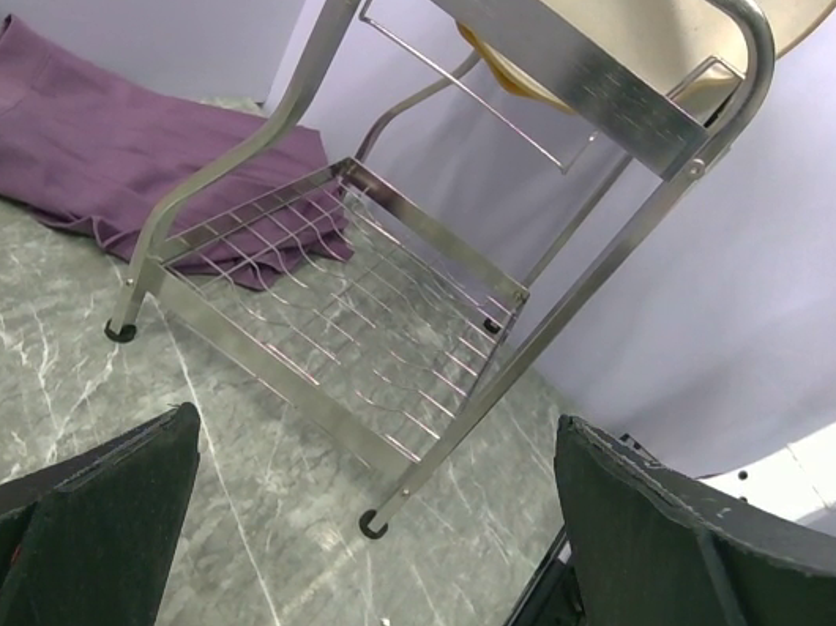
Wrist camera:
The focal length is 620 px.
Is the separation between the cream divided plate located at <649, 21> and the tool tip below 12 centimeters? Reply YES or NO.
NO
